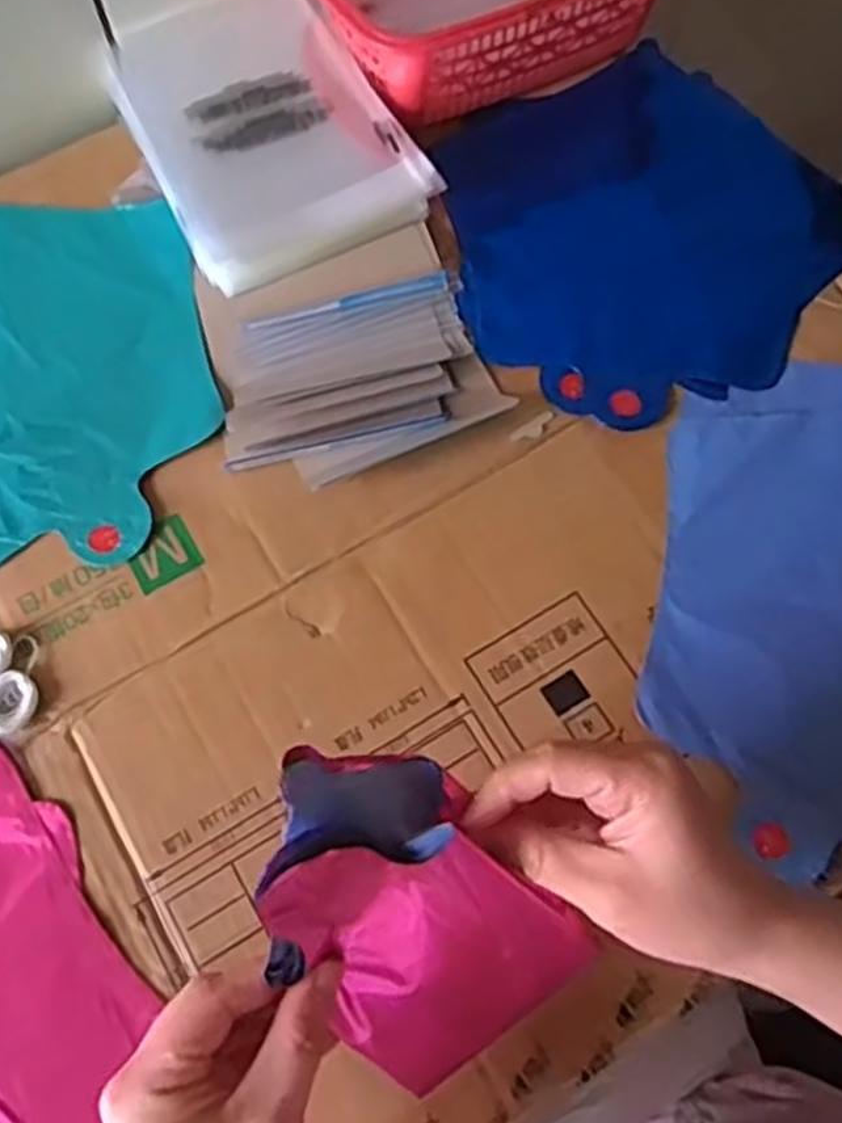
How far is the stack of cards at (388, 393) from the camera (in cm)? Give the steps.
Endpoints: (227, 467), (501, 395)
Actual size ~ 14.7 cm
Size in the image = sqrt((501 - 227)**2 + (467 - 395)**2) = 283 px
Focal length ~ 960 px
Depth = focal length * actual size / size in the image = 960 * 14.7 / 283 = 49.9 cm
